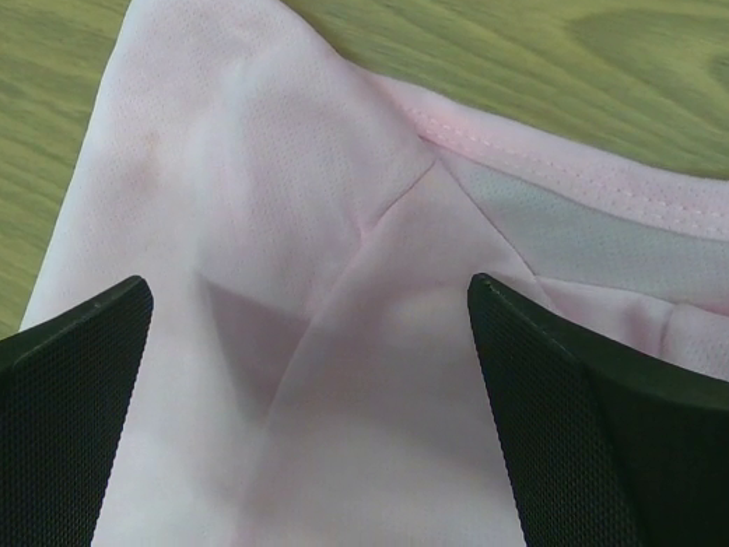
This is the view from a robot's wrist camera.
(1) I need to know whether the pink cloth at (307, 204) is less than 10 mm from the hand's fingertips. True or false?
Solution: false
